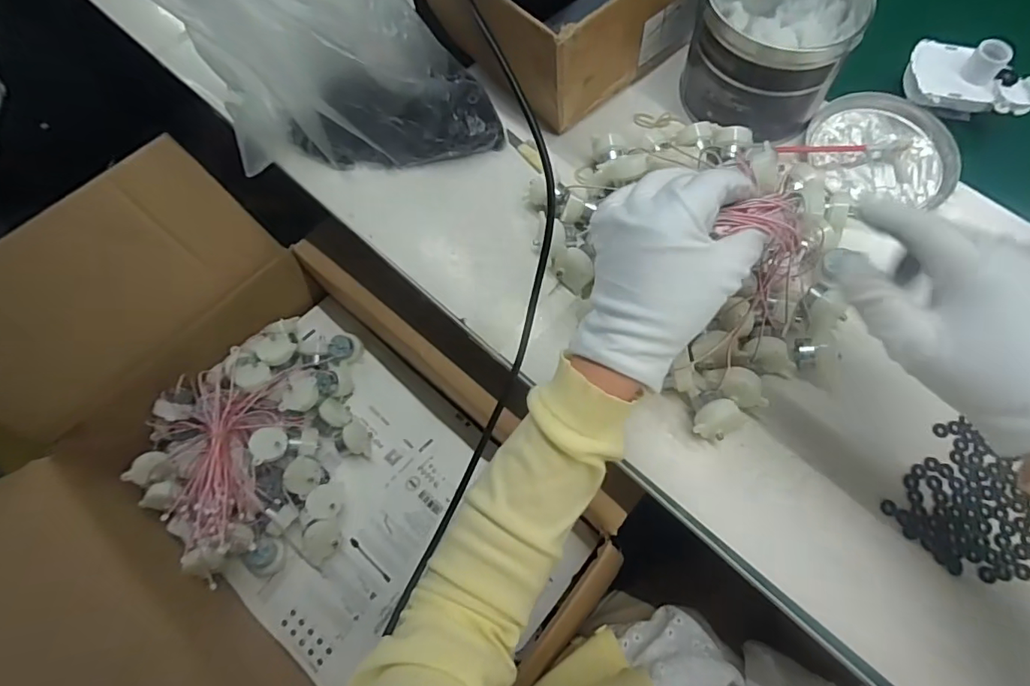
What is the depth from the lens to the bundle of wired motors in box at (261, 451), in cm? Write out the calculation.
Edge pixels: (266, 325), (266, 576)
Physical size across the view ~ 24.4 cm
Size in the image = 576 - 325 = 251 px
Focal length ~ 510 px
Distance = focal length * physical size / size in the image = 510 * 24.4 / 251 = 49.6 cm
